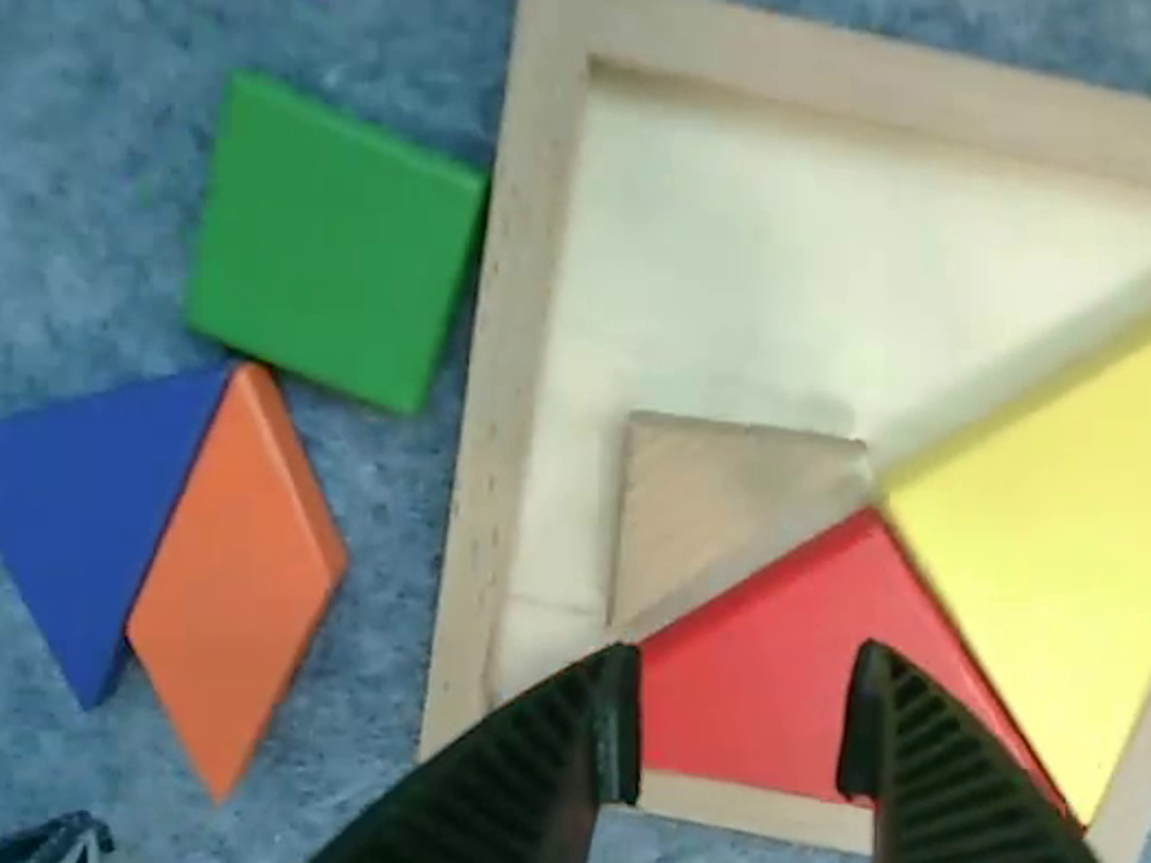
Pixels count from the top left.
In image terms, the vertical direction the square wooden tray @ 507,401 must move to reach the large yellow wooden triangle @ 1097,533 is down.
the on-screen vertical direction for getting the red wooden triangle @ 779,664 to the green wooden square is up
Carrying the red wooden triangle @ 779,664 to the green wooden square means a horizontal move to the left in the frame.
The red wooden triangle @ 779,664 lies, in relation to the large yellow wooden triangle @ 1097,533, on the left side of it in the image.
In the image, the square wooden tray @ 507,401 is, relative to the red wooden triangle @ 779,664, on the left.
